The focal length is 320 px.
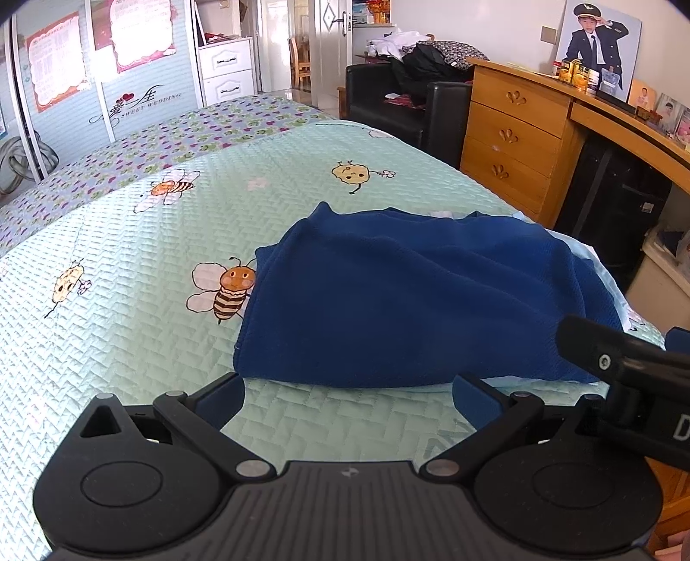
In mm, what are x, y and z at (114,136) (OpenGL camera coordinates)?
(-1653, 1122, -1585)

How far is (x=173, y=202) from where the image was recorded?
0.552 metres

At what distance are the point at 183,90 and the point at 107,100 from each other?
22.29 inches

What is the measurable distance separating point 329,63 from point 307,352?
2861mm

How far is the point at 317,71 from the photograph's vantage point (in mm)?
2556

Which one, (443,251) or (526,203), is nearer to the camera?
(443,251)

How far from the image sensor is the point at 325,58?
2.279 metres

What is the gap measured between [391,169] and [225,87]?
79.17 inches

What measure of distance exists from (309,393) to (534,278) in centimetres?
27.3

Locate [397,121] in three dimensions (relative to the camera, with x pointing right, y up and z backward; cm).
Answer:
(21.2, 77.9, -126.8)

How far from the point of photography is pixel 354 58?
6.457ft

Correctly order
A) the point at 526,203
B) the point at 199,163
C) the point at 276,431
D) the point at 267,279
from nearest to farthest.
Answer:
the point at 276,431, the point at 267,279, the point at 199,163, the point at 526,203

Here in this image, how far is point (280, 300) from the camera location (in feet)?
1.003

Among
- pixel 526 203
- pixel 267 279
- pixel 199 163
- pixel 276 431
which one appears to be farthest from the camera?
pixel 526 203

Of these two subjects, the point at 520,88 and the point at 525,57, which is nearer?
the point at 520,88

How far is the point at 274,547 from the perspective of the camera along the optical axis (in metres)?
0.043

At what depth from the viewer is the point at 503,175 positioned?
1.065 m

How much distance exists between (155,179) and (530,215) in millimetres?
1213

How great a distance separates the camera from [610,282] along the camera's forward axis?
31.3 cm

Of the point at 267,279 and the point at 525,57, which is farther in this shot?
the point at 525,57

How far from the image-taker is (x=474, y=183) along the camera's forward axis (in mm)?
557

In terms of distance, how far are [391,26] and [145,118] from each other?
73.93 inches

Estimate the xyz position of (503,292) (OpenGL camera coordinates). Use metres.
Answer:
(0.160, 0.004, -0.309)
